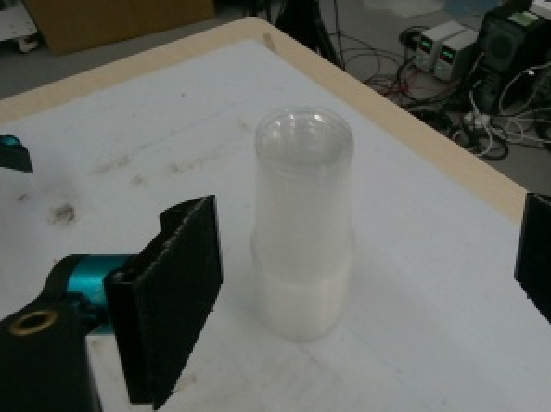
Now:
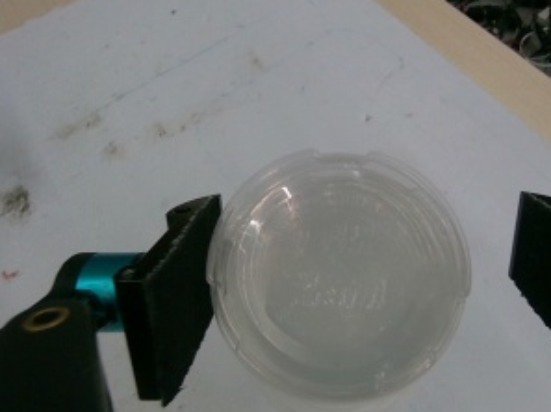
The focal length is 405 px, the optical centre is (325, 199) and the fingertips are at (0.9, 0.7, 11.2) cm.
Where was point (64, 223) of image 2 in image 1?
[101, 228]
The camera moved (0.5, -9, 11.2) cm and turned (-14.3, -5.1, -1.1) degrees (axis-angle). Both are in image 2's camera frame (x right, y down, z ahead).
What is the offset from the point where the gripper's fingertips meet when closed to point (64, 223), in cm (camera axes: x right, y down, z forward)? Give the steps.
Same point in image 1: (101, 228)
Lens distortion: small
With the camera's turn undone = (101, 228) rotated by (14.3, 5.1, 1.1) degrees = (144, 123)
Parallax in y = 123 - 223 = -100 px
Pixels from centre = 123 - 199 = -76 px
Depth = (focal length * move down - pixels from centre * move ahead) / parallax = (405 * (-9) - (-76) * 11.2) / (-100) = (-3645 - (-851.2)) / (-100) = -2793.8 / (-100) = 27.9 cm
Right of the camera ≈ -18.2 cm
Down from the camera ≈ 1.7 cm
From the fingertips = (right, down, depth) - fingertips = (-18.2, 1.7, 27.9) - (0.9, 0.7, 11.2) = (-19.1, 1.0, 16.7) cm
Would the fingertips close on that exact spot? no
